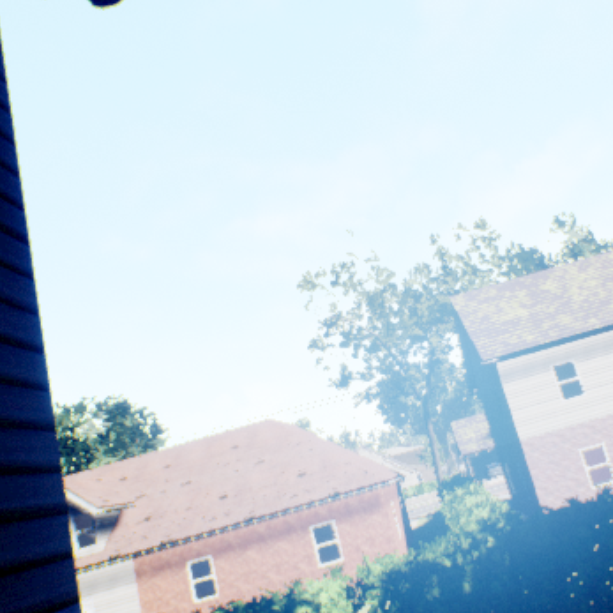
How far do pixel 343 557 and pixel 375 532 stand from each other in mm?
1534

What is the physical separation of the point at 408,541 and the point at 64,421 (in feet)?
79.4

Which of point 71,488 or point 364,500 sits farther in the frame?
point 71,488

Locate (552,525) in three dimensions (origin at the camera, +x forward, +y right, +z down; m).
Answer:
(9.25, 4.38, 3.93)

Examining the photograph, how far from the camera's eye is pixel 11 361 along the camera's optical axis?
94.0 inches

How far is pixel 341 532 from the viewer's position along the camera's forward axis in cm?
2172

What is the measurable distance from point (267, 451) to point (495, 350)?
11368 mm

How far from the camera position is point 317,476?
76.7 ft

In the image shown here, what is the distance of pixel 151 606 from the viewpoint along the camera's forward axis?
2270 cm

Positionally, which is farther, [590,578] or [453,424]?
[453,424]

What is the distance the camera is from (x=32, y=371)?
249 centimetres

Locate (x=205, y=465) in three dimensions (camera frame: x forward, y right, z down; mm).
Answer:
(27014, -4415, 7462)

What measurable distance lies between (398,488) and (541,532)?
21244mm

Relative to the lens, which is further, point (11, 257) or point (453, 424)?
point (453, 424)

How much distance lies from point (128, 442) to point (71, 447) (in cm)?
333

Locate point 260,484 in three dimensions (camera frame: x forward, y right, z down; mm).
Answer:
(24196, -1763, 7621)

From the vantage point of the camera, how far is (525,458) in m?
20.8

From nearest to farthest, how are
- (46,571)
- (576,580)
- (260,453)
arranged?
(46,571) → (576,580) → (260,453)

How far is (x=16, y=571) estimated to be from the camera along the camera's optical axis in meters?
2.05

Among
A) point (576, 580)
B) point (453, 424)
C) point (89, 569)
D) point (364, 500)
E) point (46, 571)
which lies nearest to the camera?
point (46, 571)

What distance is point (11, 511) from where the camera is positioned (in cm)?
212

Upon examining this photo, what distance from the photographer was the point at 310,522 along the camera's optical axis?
2213 centimetres

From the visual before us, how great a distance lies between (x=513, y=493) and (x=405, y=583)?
21.5 meters
